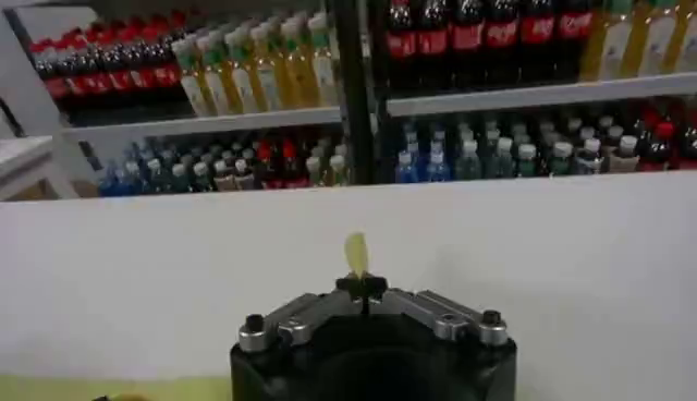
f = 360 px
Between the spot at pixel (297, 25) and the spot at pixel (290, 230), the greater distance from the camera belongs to the spot at pixel (297, 25).
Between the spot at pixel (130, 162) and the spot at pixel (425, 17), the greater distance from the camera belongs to the spot at pixel (130, 162).
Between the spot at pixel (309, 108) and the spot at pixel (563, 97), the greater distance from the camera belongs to the spot at pixel (309, 108).
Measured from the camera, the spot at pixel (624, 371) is 21.3 centimeters away.
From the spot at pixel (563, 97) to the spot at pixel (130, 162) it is 123.3 centimeters.
